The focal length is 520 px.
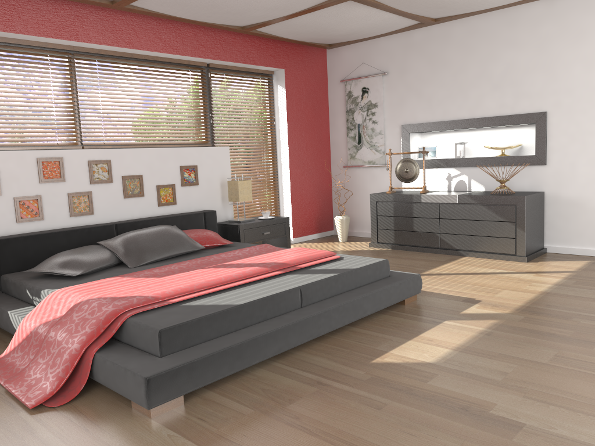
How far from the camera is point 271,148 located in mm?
6251

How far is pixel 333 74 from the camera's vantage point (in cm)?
663

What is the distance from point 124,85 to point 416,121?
3.18 meters

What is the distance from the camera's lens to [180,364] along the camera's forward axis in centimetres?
220

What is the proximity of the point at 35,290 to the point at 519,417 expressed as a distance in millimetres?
2839

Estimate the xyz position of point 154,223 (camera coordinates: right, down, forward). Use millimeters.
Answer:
(-1285, 8, 4622)

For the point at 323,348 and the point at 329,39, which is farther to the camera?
the point at 329,39

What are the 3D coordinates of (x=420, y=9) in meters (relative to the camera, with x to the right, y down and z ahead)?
(1.13, -1.97, 4.73)

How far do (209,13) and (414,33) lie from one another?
97.5 inches

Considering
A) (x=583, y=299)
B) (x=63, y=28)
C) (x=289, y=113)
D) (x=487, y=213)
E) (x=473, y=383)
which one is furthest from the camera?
(x=289, y=113)

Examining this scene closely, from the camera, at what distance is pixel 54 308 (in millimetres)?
2860

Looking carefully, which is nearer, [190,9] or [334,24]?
[190,9]

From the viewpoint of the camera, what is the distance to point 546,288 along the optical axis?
3.78 meters

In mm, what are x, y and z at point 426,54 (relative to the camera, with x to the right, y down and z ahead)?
(1430, -1875, 5724)

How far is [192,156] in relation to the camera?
511 centimetres

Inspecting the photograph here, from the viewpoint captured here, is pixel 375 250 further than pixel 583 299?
Yes

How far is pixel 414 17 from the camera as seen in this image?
508 cm

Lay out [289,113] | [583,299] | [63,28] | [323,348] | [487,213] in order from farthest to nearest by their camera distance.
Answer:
[289,113] → [487,213] → [63,28] → [583,299] → [323,348]

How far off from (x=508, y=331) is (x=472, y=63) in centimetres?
341

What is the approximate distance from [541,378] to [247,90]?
4570 mm

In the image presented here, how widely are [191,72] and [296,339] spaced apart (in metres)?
3.69

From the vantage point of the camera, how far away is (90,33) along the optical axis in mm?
4406

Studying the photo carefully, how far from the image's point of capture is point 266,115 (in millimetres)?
6177
